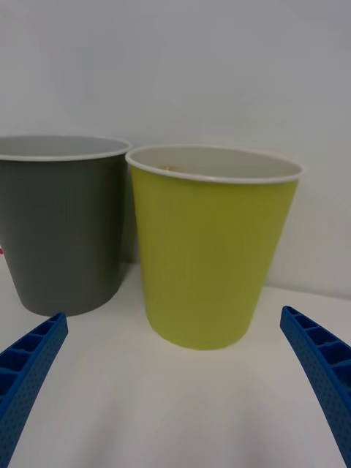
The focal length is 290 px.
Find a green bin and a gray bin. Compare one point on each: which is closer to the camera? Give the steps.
Green bin: pixel (209, 255), depth ≈ 29.7 cm
Gray bin: pixel (62, 227), depth ≈ 34.0 cm
Comparison: 29.7 < 34.0
Answer: green bin
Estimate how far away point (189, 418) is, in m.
0.289
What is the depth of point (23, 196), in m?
0.313
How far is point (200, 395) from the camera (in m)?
0.313
